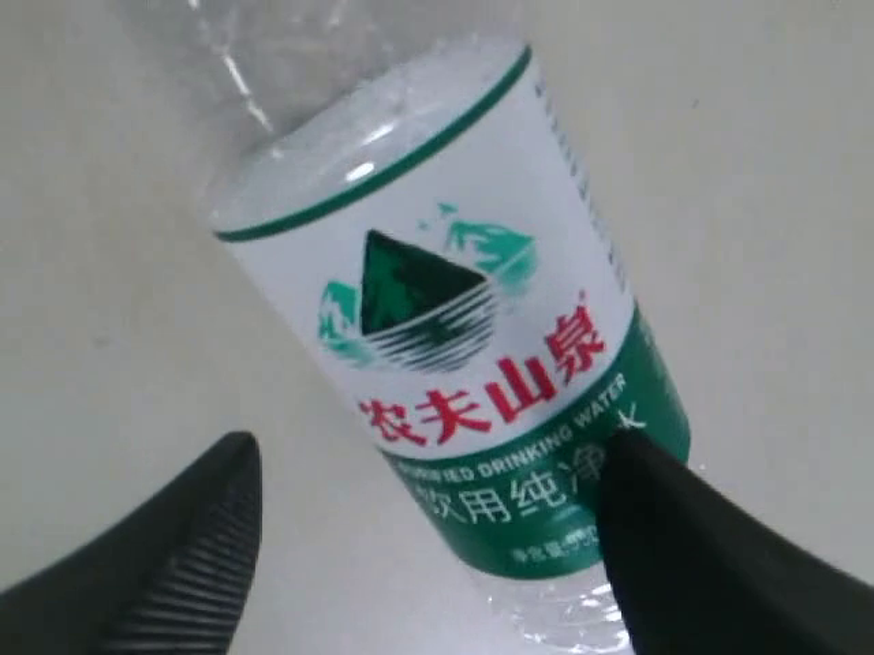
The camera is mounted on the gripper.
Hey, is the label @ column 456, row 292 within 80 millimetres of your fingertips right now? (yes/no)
yes
